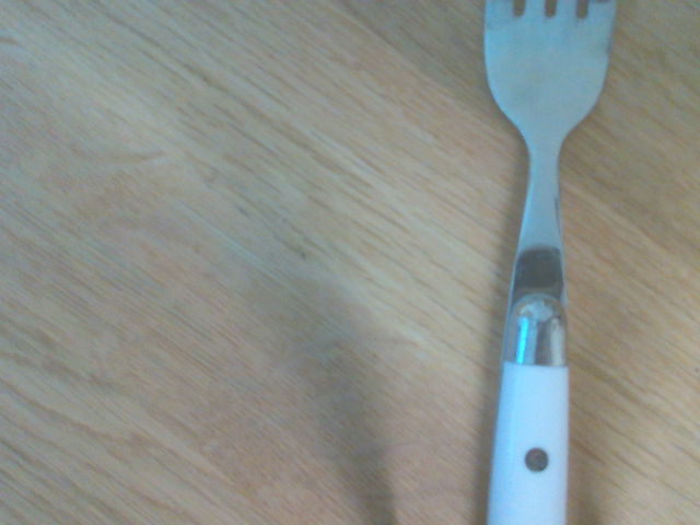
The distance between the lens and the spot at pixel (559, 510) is 0.13 m.
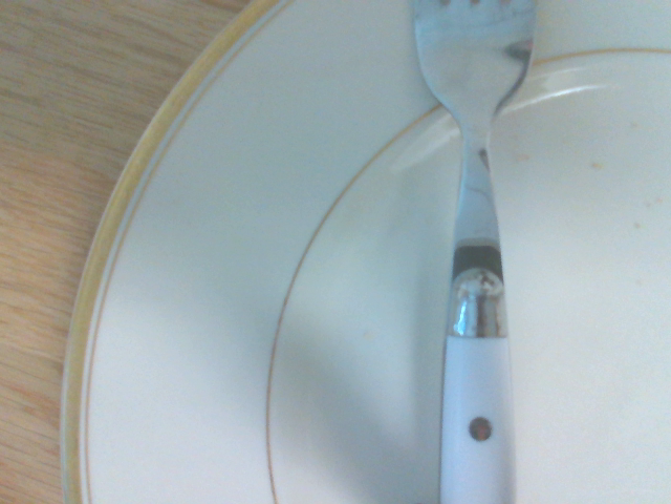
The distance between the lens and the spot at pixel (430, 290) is 0.15 m.
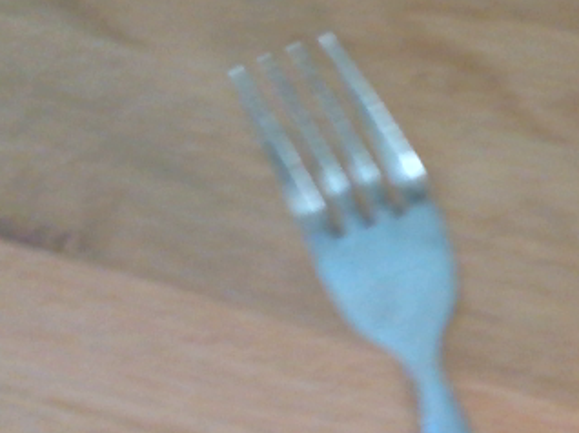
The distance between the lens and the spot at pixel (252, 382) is 0.22 m.
